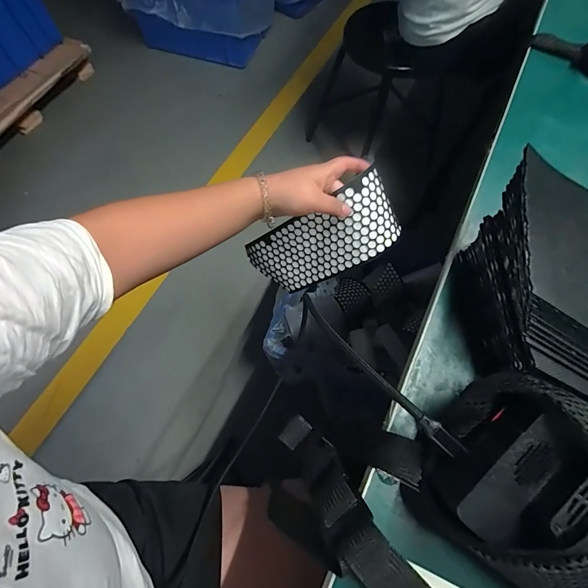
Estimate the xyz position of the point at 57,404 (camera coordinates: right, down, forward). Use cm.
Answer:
(-67.7, 31.7, 92.8)

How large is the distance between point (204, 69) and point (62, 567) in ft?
5.813

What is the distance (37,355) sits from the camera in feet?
0.778

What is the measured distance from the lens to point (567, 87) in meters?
0.364

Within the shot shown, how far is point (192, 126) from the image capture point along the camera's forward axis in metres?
1.552

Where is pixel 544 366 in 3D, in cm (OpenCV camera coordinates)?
(15.0, 4.4, 19.5)

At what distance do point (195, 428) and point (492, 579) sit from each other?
0.843m

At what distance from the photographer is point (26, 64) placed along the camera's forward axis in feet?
4.566

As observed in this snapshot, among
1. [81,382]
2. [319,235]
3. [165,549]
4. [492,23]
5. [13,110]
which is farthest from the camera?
[13,110]

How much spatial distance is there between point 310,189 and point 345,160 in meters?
0.059

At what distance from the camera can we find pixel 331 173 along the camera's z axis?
37.4 cm

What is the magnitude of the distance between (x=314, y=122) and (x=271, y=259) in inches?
34.82

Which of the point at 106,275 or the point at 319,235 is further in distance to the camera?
the point at 319,235

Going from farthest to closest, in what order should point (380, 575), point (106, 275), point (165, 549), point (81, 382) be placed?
point (81, 382)
point (165, 549)
point (106, 275)
point (380, 575)

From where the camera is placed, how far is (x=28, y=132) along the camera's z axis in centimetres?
134.2

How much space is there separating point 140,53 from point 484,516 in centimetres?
191.0

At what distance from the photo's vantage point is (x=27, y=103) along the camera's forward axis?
1.261m

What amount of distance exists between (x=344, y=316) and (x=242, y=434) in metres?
0.435

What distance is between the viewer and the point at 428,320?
25.0cm

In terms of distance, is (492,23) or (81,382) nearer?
(492,23)

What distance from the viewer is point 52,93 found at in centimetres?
131.6

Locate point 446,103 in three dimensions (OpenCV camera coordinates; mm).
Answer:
(457, -570, 970)

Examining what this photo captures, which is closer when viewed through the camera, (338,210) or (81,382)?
(338,210)
